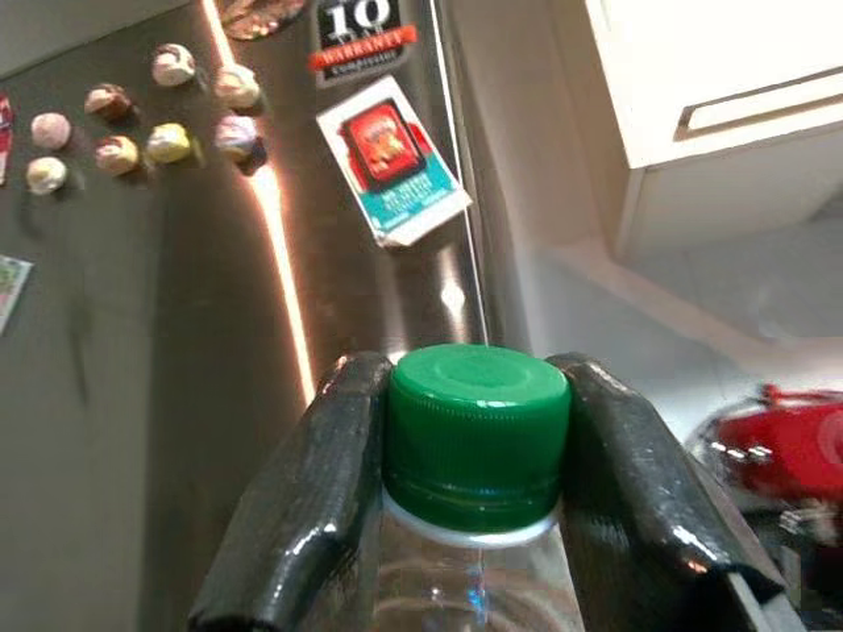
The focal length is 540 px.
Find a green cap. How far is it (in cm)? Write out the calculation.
Pixel: (478, 414)
Edge pixels: (386, 428), (563, 449)
Span in pixels = √((563 − 386)² + (449 − 428)²) = 178 px
True span ≈ 2.6 cm
Distance from the camera = focal length × true span ÷ span in pixels = 540 × 2.6 ÷ 178 = 7.9 cm
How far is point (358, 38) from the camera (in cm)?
48.8
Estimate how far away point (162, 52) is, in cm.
54.8
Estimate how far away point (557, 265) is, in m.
0.844
